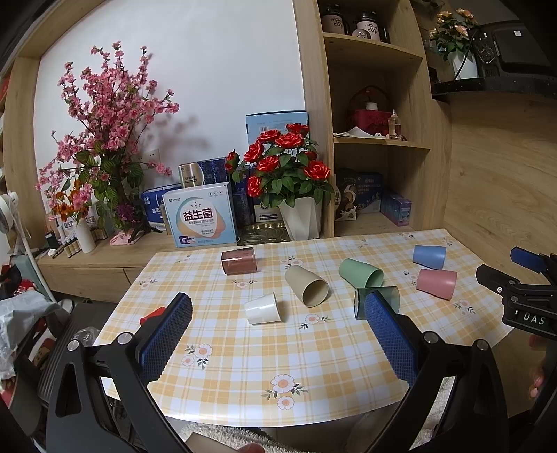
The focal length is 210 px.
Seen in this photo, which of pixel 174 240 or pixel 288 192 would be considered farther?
pixel 174 240

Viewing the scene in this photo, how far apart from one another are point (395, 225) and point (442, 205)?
25.1cm

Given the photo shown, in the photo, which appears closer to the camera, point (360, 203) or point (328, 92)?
point (328, 92)

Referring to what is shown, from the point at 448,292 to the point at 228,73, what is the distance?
119.6 cm

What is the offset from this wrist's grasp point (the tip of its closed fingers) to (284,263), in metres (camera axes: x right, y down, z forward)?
(0.021, 0.063, 0.519)

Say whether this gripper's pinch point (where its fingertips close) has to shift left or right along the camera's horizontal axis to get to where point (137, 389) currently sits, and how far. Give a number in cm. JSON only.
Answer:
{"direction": "left", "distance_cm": 4.4}

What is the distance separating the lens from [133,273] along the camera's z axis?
778 mm

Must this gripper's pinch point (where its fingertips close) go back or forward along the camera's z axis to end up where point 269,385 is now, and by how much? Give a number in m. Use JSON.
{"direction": "forward", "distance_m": 0.167}

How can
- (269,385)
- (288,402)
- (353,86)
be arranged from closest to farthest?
(288,402), (269,385), (353,86)

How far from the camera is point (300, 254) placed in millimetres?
690

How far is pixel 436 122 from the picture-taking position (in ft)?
1.889

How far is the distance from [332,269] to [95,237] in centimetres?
139.5

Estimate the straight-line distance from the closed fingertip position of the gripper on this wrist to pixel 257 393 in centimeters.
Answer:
28.3

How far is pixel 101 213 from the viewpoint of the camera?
0.886 m

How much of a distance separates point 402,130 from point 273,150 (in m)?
0.650

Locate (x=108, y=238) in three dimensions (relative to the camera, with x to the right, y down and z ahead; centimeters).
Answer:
(-104.9, 4.4, 102.5)

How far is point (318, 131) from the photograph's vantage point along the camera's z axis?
717 mm

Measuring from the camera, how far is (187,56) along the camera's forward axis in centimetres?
74.8

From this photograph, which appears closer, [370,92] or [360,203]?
[370,92]

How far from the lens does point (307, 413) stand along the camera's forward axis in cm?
24.2

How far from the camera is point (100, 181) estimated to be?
2.537 feet

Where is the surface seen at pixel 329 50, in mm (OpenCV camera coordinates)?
(194, -679, 571)

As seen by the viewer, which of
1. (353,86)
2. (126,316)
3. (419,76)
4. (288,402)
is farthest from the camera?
(353,86)

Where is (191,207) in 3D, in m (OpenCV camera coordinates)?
(-0.337, -0.092, 0.789)

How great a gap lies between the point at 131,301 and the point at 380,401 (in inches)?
25.83

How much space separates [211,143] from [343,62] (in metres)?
0.741

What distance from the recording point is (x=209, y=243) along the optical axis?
2.806ft
